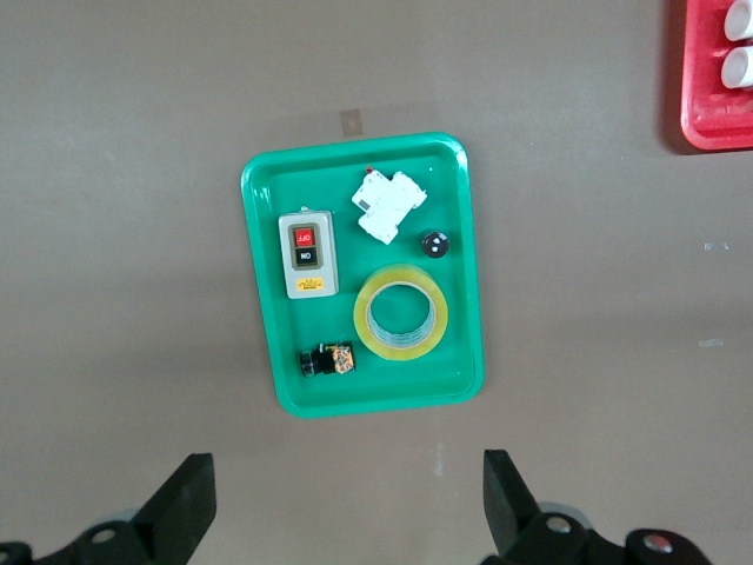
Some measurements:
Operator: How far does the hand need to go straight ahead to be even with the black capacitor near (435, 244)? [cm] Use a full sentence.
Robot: To be level with the black capacitor near (435, 244), the gripper must still advance 36.2 cm.
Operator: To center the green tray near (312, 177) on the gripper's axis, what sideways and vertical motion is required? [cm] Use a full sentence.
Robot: Lining up the fingers on the green tray means moving them 7.3 cm left and 16.1 cm up.
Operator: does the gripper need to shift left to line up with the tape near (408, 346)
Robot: nope
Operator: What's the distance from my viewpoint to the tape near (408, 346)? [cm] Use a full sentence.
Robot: From the viewpoint of this photo, the tape near (408, 346) is 54.9 cm away.
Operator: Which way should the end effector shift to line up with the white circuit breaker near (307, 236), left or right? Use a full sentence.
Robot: Measured against the claw, the white circuit breaker near (307, 236) lies left.
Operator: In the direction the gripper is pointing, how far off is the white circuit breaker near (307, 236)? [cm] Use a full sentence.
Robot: The white circuit breaker near (307, 236) lies ahead of the gripper tips, along the gripper axis, by 36.1 cm.
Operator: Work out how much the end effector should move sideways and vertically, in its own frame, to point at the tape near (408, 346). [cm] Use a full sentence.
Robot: The in-plane displacement from the gripper axis to the tape near (408, 346) amounts to 4.4 cm right and 4.2 cm down.
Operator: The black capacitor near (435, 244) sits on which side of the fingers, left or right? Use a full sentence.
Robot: To reach the black capacitor near (435, 244), the hand has to go right.
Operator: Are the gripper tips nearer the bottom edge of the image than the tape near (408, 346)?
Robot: Yep.
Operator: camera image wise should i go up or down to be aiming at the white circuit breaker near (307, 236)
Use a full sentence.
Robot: In the wrist camera frame, the gripper points at the white circuit breaker near (307, 236) by going up.
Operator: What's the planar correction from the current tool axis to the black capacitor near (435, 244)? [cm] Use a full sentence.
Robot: The in-plane displacement from the gripper axis to the black capacitor near (435, 244) amounts to 7.3 cm right and 8.0 cm up.
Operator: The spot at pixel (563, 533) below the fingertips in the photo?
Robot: Yep.
